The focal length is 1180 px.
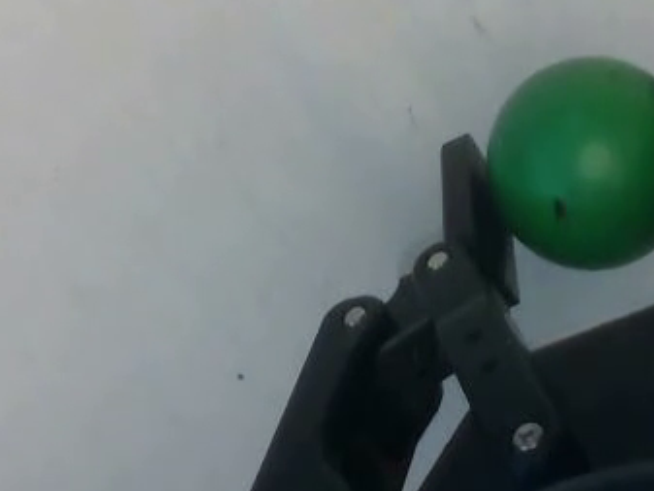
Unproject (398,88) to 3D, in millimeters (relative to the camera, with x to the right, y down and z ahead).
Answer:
(23, -50, 379)

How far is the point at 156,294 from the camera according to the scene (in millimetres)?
441

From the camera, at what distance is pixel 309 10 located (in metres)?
0.37

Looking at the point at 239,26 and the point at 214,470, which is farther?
the point at 214,470

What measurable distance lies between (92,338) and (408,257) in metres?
0.13

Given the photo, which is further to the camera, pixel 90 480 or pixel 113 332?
pixel 90 480

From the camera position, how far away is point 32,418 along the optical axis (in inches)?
19.11

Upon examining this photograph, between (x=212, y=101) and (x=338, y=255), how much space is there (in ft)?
0.22

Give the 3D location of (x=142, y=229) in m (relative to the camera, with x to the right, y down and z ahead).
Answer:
(-0.065, -0.005, 0.428)

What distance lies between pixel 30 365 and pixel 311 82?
17.2 cm

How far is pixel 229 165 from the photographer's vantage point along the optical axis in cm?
40.7

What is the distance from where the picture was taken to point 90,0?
390 millimetres

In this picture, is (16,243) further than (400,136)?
Yes

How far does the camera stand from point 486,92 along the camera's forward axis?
14.68 inches

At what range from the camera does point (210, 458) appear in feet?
1.56

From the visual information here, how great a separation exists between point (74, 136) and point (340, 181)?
0.302 ft

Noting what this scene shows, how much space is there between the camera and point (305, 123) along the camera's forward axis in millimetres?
393
